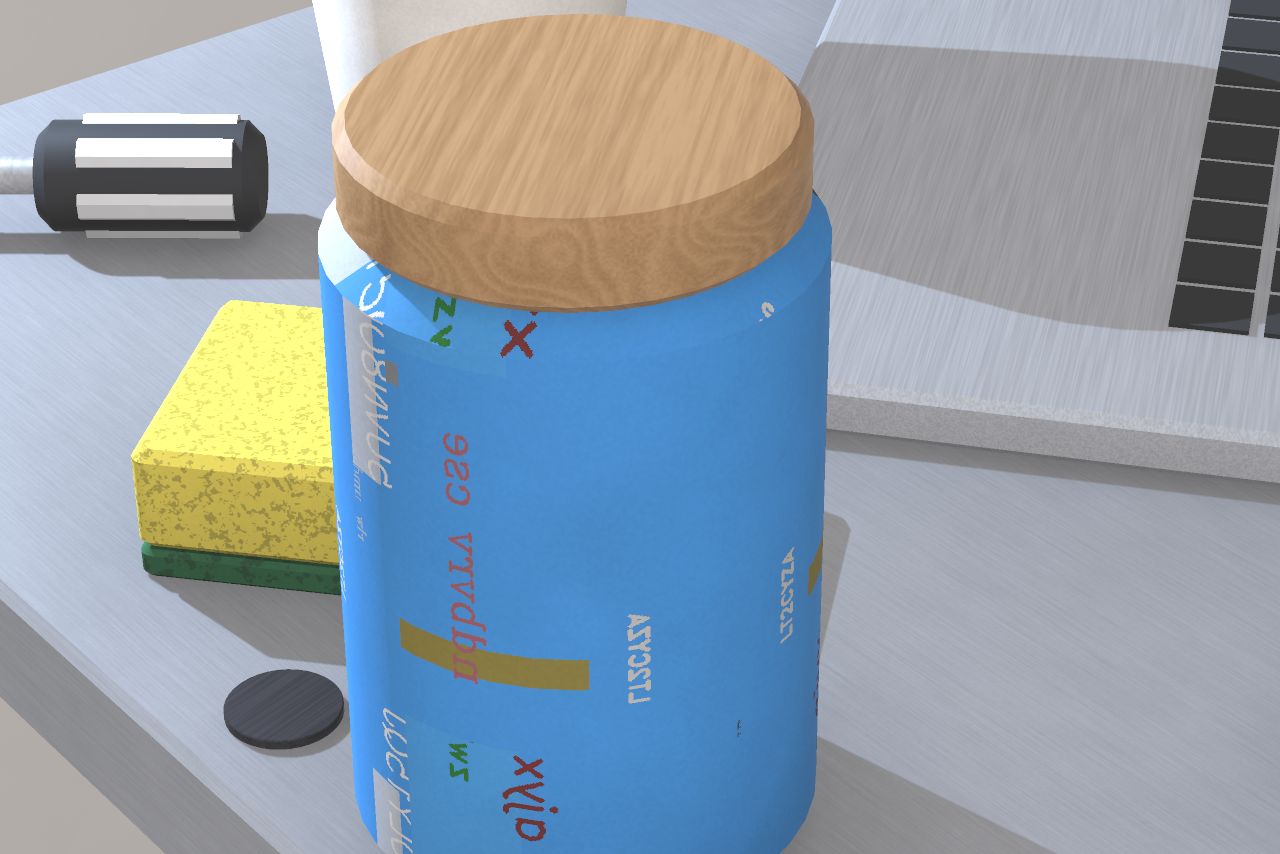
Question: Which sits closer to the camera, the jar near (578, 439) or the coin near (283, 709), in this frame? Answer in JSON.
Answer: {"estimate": "jar"}

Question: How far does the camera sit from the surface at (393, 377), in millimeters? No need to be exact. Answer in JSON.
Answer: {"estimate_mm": 456}

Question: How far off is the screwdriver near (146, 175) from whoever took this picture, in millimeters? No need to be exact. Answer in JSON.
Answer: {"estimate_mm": 684}

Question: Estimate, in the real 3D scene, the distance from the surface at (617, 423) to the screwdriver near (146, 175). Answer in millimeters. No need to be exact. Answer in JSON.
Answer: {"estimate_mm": 262}

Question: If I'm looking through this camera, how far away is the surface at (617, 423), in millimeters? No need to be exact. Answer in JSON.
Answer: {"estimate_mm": 449}

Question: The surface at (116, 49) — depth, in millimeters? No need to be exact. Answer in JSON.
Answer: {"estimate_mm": 1043}

